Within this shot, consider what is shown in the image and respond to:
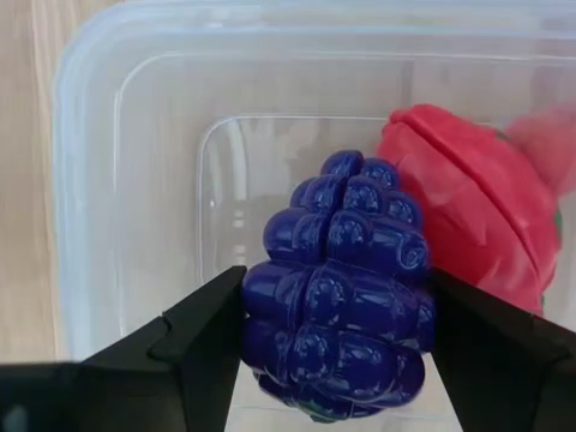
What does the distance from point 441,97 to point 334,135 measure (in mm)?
41

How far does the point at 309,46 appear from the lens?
143mm

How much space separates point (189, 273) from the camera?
0.16 meters

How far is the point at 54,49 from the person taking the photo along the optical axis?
152mm

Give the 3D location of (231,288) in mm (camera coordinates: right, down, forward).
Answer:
(-13, 17, 89)

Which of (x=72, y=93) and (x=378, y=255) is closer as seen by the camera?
(x=378, y=255)

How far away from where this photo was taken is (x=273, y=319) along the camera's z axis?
8.9 cm

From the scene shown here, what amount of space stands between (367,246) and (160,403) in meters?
0.06

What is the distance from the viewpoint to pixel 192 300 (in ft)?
0.27

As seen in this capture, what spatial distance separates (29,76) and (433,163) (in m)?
0.15

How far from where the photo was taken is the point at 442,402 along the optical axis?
15.6 cm

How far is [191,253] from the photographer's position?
0.16 metres

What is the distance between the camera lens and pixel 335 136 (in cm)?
14.6

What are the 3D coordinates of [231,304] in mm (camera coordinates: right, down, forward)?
(-12, 19, 84)

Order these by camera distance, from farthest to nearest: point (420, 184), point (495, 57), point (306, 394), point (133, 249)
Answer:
point (133, 249) > point (495, 57) > point (420, 184) > point (306, 394)

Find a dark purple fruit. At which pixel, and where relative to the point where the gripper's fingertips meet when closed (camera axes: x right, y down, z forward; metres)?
(341, 288), offset (-0.003, -0.005, -0.025)

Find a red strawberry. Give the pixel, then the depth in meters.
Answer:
(479, 204), 0.102 meters

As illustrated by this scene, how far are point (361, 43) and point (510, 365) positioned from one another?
118 mm

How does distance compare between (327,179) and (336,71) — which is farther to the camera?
(336,71)
